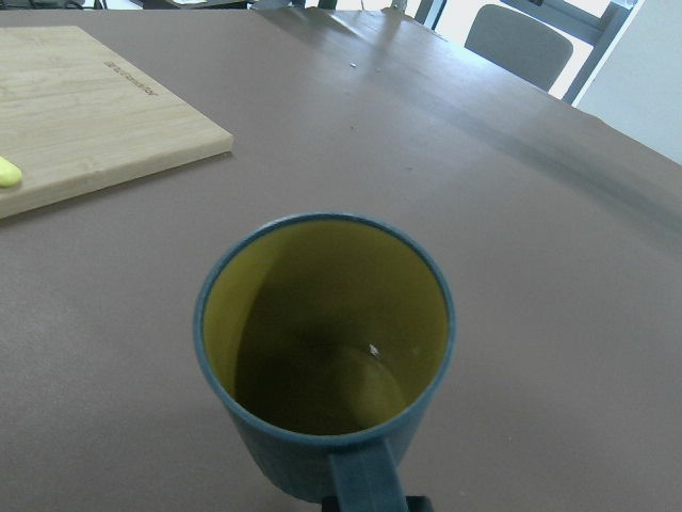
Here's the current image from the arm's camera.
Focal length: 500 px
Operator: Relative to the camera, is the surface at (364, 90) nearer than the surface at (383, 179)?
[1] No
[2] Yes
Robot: 1
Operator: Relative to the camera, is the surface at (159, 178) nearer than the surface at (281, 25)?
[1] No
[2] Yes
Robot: 2
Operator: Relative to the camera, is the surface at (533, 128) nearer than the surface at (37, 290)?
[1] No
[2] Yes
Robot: 1
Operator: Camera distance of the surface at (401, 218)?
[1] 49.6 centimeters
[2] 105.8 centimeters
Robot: 1
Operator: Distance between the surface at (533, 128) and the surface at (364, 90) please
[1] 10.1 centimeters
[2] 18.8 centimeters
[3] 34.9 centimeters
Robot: 3
